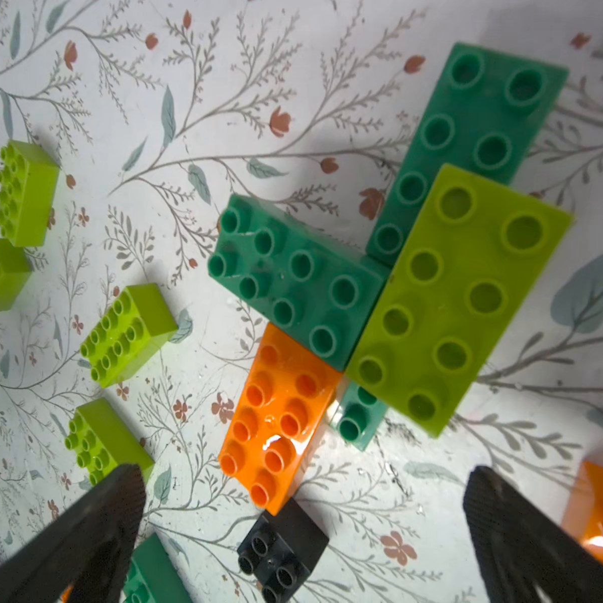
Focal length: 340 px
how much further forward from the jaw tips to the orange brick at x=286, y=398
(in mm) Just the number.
35
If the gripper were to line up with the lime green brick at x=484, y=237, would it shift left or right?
right
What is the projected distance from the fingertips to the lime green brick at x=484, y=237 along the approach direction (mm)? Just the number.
17
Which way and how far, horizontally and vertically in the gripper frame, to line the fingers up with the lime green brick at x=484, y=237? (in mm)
43 to the right, 63 up
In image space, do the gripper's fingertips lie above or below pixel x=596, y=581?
above
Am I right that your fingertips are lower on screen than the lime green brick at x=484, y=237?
yes
